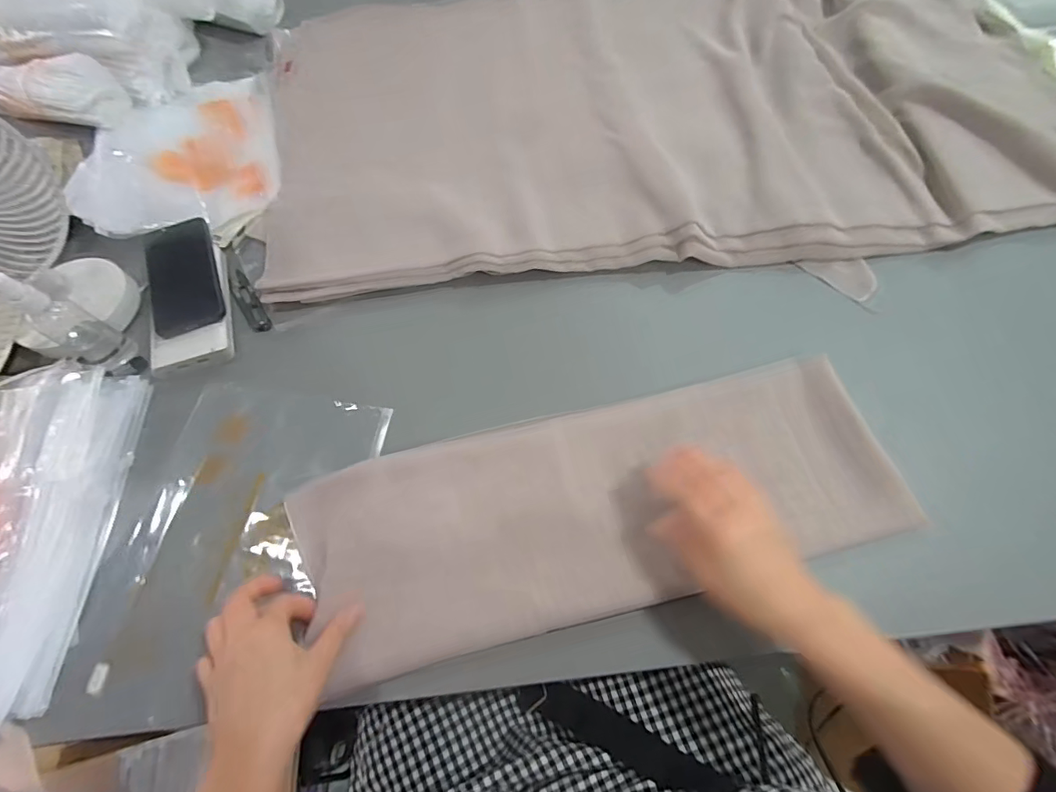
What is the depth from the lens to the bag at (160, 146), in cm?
62.5
